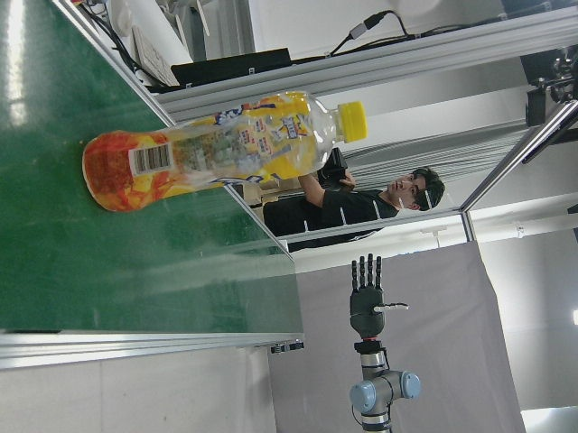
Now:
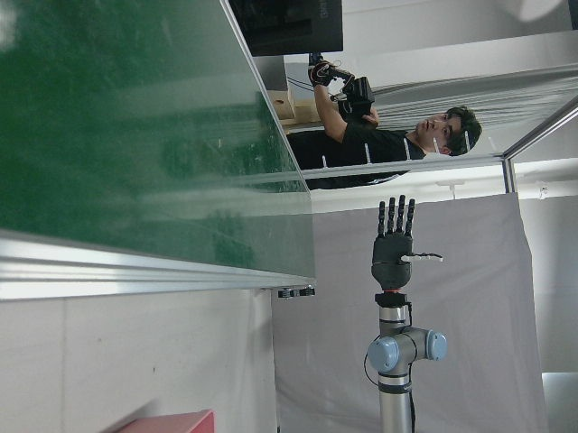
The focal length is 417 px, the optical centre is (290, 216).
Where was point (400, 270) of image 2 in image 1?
[374, 319]
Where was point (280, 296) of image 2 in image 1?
[273, 351]
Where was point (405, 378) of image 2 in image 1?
[384, 416]
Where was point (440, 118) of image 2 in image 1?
[407, 179]
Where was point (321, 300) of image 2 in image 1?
[312, 353]
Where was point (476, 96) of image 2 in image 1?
[445, 152]
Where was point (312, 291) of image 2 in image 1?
[302, 345]
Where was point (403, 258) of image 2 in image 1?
[375, 309]
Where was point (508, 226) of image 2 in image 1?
[472, 271]
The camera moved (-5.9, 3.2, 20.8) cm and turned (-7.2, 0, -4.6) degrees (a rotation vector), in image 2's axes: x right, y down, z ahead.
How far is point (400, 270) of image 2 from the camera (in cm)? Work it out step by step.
Same point in image 1: (374, 319)
Lens distortion: small
Without the rotation = (374, 319) rotated by (7.2, 0, 4.6) degrees = (366, 271)
Shift in x = 366 − 400 = -34 px
Pixels from centre = 366 − 290 = 76 px
Depth = (focal length × move right − pixels from centre × move ahead) ÷ shift = (417 × (-5.9) − 76 × 20.8) ÷ (-34) = (-2460.3 − 1580.8) ÷ (-34) = -4041.1 ÷ (-34) = 118.9 cm
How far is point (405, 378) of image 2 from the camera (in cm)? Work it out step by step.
Same point in image 1: (384, 416)
Lens distortion: small
Without the rotation = (384, 416) rotated by (7.2, 0, 4.6) degrees = (366, 361)
Shift in x = 366 − 405 = -39 px
Pixels from centre = 366 − 290 = 76 px
Depth = (focal length × move right − pixels from centre × move ahead) ÷ shift = (417 × (-5.9) − 76 × 20.8) ÷ (-39) = (-2460.3 − 1580.8) ÷ (-39) = -4041.1 ÷ (-39) = 103.6 cm
